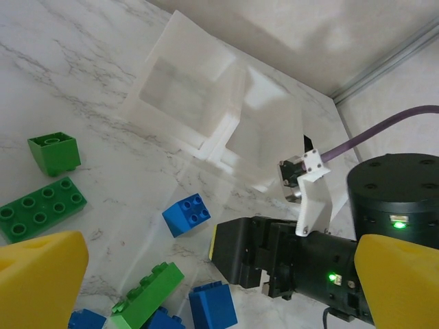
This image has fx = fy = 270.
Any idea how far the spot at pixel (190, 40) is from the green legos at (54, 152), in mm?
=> Just about 259 millimeters.
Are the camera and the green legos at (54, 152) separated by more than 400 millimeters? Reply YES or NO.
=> NO
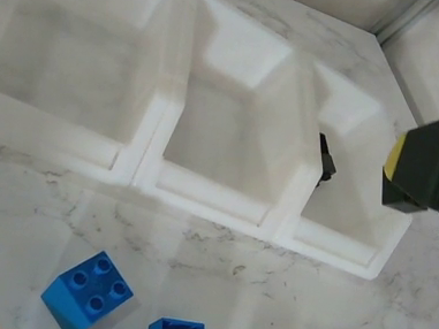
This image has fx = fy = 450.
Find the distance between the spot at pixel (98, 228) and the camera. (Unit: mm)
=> Roughly 307 millimeters from the viewpoint.
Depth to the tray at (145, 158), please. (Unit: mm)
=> 301 millimeters or so.
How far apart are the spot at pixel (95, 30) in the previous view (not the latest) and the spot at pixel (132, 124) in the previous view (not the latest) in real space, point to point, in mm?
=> ~158 millimeters
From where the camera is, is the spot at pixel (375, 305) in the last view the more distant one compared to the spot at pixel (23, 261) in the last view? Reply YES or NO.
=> YES
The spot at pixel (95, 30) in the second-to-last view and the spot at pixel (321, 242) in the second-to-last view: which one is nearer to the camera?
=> The spot at pixel (321, 242) in the second-to-last view, it seems.
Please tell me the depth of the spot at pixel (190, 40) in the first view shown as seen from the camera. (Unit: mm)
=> Approximately 401 millimeters.
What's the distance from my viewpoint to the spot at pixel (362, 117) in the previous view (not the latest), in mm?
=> It's roughly 783 millimeters from the lens.
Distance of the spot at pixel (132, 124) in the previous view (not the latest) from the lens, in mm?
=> Looks like 343 millimeters.
